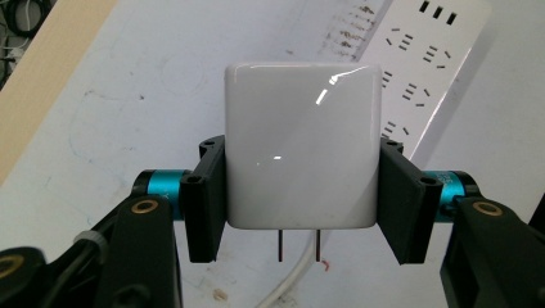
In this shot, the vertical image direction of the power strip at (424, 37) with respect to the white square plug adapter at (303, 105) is up.
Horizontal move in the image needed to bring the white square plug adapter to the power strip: right.
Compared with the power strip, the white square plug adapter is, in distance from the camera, closer.
